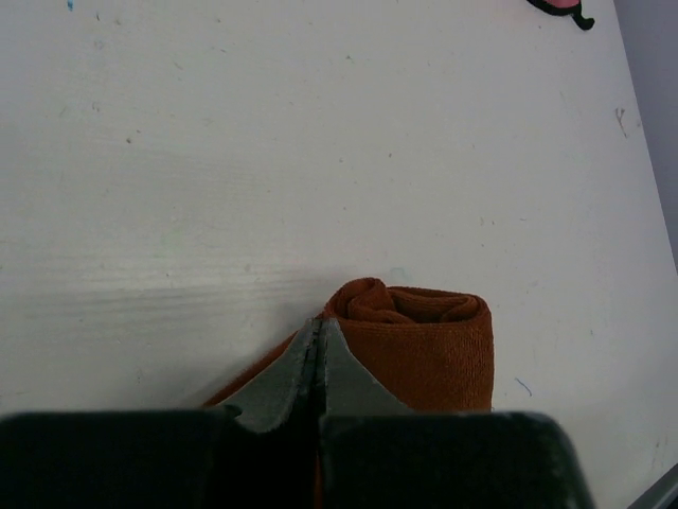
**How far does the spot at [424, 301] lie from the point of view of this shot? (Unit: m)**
0.196m

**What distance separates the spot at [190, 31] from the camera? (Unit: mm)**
211mm

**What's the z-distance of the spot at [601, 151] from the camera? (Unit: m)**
0.510m

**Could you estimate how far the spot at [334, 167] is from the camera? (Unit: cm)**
25.0cm

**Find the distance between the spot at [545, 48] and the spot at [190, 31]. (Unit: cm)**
42.1cm

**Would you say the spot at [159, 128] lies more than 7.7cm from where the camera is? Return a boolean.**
true

